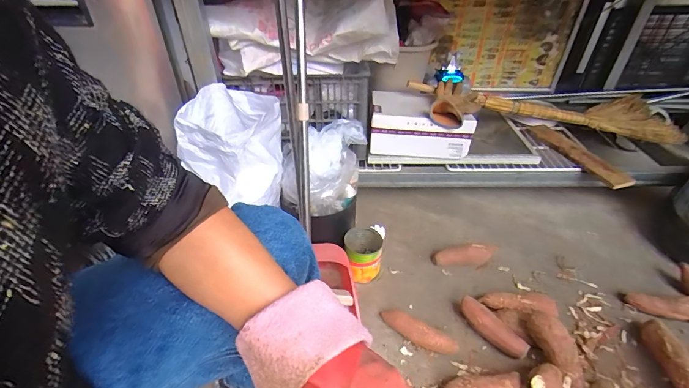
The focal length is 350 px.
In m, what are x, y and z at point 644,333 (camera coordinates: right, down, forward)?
(0.679, 0.316, 0.798)

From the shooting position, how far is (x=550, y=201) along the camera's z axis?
1.240 m

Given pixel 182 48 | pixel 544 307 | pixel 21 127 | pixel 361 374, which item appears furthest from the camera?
pixel 182 48

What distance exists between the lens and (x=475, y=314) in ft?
2.670

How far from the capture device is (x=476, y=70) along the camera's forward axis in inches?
55.82

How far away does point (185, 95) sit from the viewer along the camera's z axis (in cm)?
103.9

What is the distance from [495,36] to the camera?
4.366ft

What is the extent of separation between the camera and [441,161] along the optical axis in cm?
110.2

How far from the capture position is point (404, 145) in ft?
3.503

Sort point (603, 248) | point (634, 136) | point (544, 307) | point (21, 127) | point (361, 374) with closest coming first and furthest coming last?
point (21, 127), point (361, 374), point (544, 307), point (603, 248), point (634, 136)

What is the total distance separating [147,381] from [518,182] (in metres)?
1.104

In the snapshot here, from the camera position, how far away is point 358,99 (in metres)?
1.010

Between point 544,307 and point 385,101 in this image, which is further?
point 385,101

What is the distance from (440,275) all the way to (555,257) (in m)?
0.352

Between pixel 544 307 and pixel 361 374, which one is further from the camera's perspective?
pixel 544 307

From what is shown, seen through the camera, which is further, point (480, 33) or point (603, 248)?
point (480, 33)

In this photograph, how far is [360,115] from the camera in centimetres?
103.9

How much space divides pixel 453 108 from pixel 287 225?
72.8cm

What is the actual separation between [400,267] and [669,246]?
80.1cm

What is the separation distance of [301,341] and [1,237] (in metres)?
0.193

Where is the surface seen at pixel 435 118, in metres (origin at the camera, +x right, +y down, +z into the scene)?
(0.262, -0.218, 1.015)

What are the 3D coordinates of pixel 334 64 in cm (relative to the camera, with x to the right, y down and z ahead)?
(-2.9, -37.4, 102.0)

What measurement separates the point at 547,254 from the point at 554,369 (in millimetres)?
422
